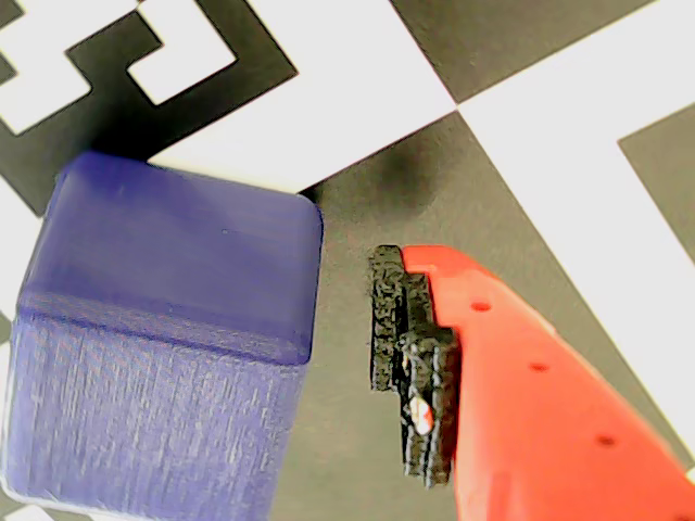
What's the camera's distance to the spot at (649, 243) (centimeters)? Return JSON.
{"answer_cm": 14.9}
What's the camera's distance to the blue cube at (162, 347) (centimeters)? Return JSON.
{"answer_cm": 9.5}
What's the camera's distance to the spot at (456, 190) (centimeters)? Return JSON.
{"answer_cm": 14.3}
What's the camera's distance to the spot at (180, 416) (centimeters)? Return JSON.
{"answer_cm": 10.0}
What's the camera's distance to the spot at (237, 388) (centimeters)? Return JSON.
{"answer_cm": 9.8}
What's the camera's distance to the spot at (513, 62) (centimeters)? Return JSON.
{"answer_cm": 13.0}
